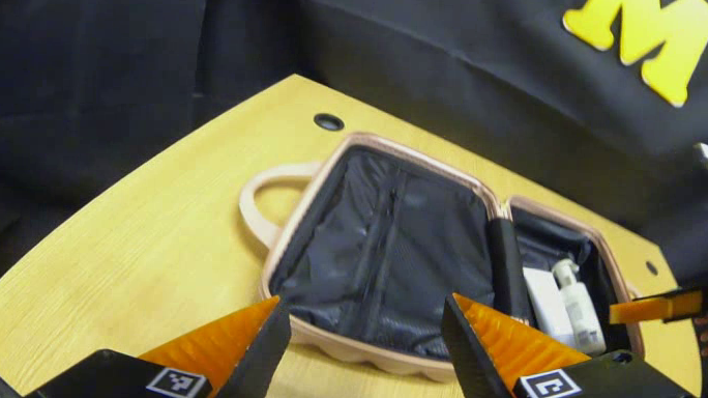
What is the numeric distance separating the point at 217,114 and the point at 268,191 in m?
0.399

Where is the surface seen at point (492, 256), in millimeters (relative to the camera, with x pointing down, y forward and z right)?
(73, 324, 145)

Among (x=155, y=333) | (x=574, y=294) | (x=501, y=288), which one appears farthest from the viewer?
(x=574, y=294)

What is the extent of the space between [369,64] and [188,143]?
14.46 inches

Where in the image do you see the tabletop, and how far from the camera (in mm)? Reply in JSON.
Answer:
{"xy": [150, 255], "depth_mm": 239}

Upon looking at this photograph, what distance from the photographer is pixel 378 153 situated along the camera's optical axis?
394mm

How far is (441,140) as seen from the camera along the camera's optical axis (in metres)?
0.610

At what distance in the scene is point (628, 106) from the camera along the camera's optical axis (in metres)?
0.449

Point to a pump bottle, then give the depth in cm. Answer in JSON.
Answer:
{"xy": [577, 303], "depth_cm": 33.7}

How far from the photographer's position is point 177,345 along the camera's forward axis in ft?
0.310

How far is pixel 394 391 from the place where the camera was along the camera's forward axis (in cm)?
22.5

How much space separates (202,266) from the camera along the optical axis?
0.835ft

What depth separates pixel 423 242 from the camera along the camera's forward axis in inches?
12.42

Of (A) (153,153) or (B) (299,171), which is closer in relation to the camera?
(B) (299,171)

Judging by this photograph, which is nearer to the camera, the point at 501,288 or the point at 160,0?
the point at 501,288

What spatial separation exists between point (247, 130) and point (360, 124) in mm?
201

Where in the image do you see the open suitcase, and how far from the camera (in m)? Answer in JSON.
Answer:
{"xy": [378, 244], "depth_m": 0.292}

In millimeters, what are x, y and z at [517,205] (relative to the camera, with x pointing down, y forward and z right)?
(15, 409, 221)

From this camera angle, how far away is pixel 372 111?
0.597 meters

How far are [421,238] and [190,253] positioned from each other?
217 mm
